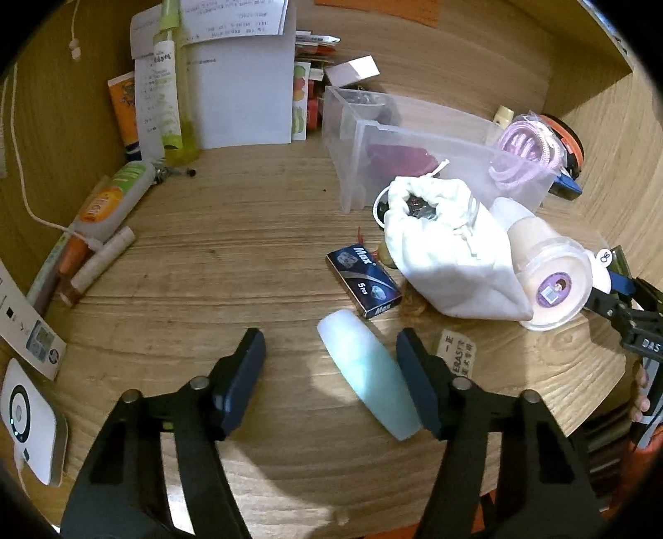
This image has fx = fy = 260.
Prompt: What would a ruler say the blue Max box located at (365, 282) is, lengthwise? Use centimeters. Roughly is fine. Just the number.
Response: 5

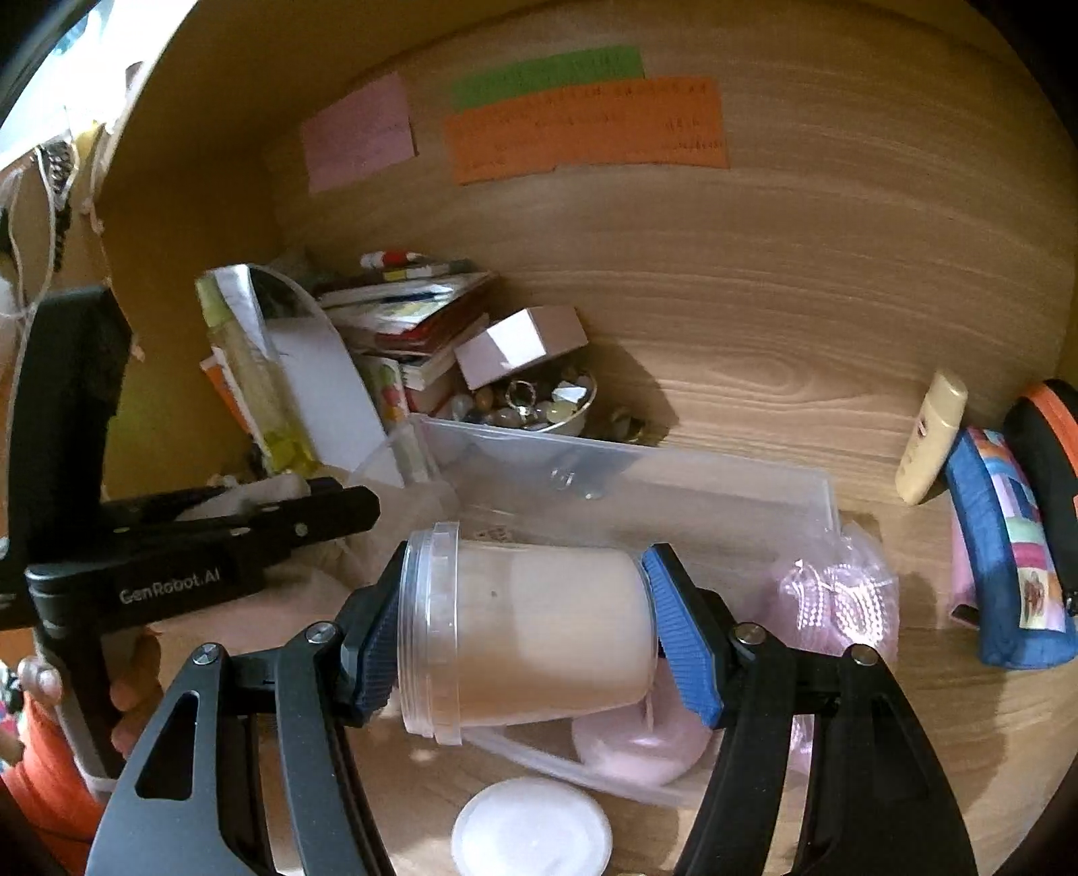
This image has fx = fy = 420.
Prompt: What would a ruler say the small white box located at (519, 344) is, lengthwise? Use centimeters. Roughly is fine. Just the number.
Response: 10

